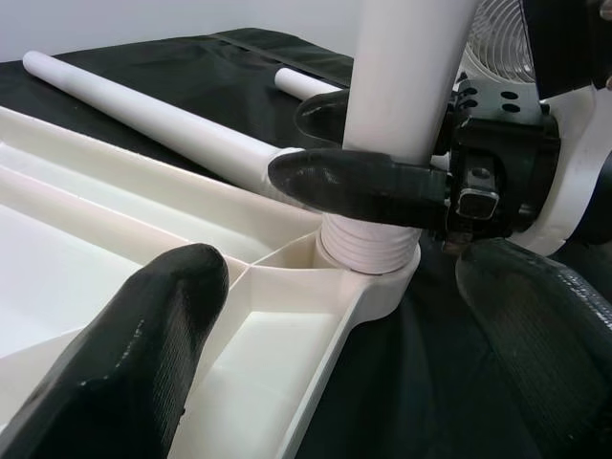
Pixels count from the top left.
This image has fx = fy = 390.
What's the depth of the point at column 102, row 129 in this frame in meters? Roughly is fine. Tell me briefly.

Somewhere near 0.34 metres.

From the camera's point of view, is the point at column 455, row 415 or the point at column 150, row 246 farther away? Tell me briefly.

It's the point at column 150, row 246.

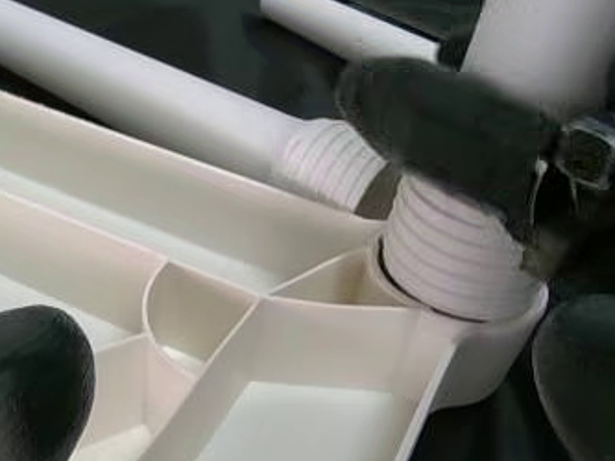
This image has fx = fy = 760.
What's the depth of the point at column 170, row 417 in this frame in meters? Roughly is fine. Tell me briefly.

Somewhere near 0.18 metres.

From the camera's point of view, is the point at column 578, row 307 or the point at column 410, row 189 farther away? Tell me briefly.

It's the point at column 410, row 189.

